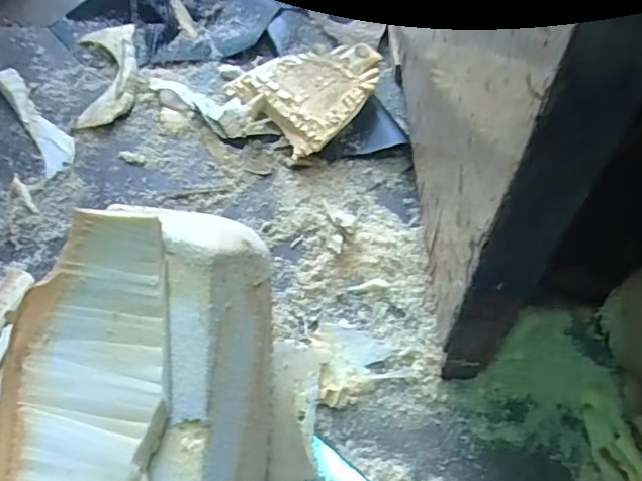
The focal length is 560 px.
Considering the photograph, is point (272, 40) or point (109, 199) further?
point (272, 40)

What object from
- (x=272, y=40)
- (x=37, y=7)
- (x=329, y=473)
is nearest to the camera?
(x=329, y=473)

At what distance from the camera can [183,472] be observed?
0.385m

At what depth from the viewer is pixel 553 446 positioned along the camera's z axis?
0.551 m

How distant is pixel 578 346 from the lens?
60.1cm

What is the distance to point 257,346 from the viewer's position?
47.2 centimetres

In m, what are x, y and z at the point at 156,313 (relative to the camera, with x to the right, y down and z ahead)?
(-0.123, 0.055, 0.413)

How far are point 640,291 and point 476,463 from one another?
0.785 feet

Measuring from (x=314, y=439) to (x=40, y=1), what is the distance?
41.27 inches

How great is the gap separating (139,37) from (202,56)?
0.330ft

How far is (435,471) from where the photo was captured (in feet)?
1.740

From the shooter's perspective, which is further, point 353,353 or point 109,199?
point 109,199

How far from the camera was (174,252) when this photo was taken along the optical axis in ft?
1.414

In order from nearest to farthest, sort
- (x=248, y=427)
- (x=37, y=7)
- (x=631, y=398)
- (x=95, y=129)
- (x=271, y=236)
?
(x=248, y=427) → (x=631, y=398) → (x=271, y=236) → (x=95, y=129) → (x=37, y=7)

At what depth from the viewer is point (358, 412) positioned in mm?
559

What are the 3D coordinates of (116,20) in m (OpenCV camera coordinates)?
(-0.323, -0.348, 0.877)

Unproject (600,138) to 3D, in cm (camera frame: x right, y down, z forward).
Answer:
(15.9, -5.8, 32.7)

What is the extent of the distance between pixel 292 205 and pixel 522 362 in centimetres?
31.5

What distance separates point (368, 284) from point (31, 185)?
1.421 feet

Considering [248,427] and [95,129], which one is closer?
[248,427]

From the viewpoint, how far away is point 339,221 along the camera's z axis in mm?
657

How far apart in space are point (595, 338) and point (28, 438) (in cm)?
54.6

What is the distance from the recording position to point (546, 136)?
1.067 ft
